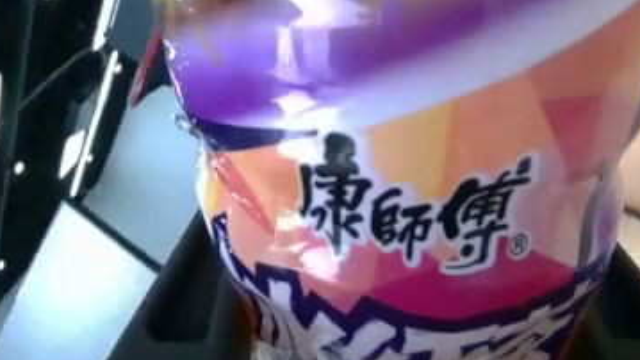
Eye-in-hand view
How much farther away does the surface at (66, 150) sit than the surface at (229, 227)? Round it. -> approx. 196 inches
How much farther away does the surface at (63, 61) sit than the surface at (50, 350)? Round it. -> approx. 153 inches
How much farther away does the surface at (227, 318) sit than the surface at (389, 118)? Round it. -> approx. 1 inch
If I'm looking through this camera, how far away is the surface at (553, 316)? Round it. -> approx. 3 inches
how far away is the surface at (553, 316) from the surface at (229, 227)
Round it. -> approx. 2 inches
